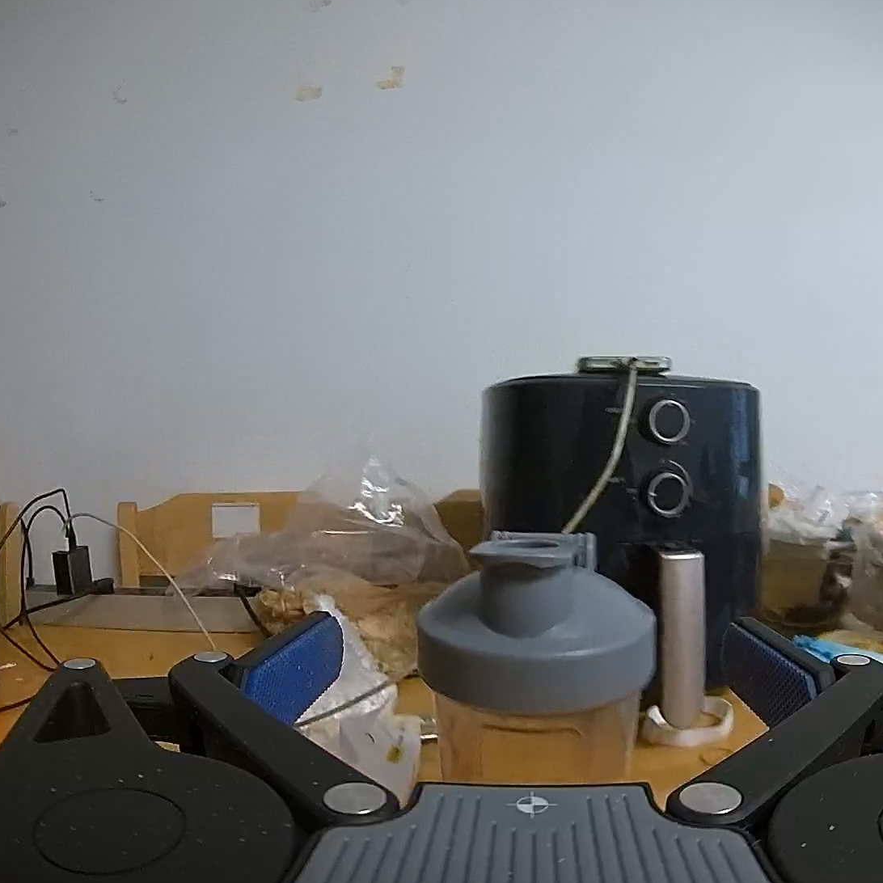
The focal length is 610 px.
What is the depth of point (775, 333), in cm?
97.7
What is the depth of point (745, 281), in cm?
96.0
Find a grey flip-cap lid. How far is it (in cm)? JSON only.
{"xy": [528, 635], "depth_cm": 20.3}
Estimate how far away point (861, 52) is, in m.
0.962
